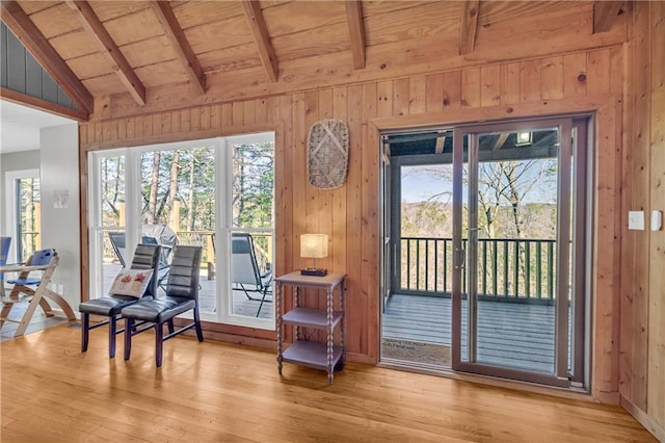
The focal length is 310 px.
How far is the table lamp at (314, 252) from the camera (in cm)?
261.5
